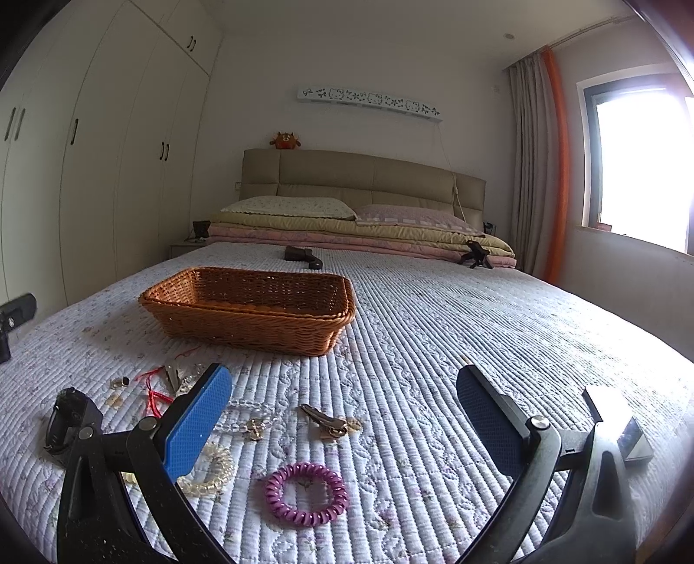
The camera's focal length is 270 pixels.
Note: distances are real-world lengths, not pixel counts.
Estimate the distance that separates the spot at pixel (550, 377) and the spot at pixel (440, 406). My estimate is 20.5 centimetres.
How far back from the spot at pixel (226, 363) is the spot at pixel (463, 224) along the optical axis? About 113.5 centimetres further away.
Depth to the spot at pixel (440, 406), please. 24.8 centimetres, roughly.
